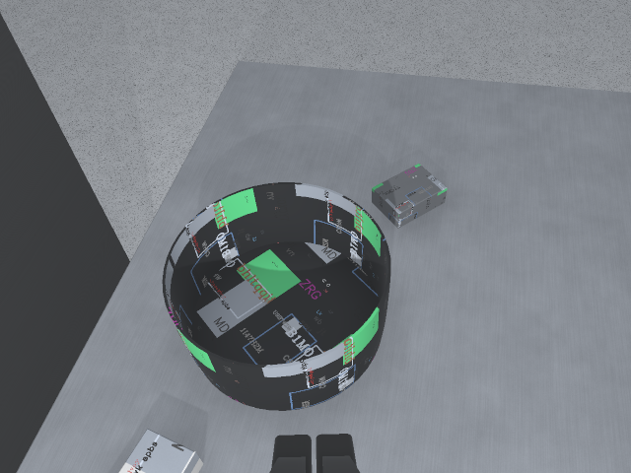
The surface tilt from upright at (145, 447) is 90 deg.
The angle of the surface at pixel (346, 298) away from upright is 90 deg.
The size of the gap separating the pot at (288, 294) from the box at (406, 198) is 6 centimeters.
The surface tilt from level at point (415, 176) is 0 deg.
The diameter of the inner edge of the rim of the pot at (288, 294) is 17 centimeters.
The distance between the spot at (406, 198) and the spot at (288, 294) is 15 centimeters.
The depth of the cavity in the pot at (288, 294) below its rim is 7 centimeters.
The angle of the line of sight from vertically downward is 40 deg.
